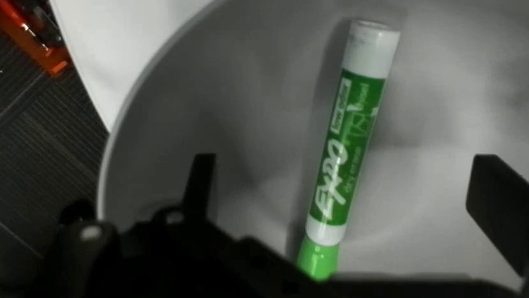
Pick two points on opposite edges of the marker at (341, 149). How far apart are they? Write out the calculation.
Physical size ~ 1.6 cm
Endpoints: (323, 145), (364, 155)
Size in pixels = sqrt((364 - 323)**2 + (155 - 145)**2) = 42 px
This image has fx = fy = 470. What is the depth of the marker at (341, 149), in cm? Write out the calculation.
Distance from the camera = focal length * physical size / size in pixels = 470 * 1.6 / 42 = 17.9 cm
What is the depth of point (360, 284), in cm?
9.5
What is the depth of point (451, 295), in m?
0.091
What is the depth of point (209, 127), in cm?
17.6
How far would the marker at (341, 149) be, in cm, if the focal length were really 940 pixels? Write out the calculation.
Distance from the camera = focal length * physical size / size in pixels = 940 * 1.6 / 42 = 35.8 cm
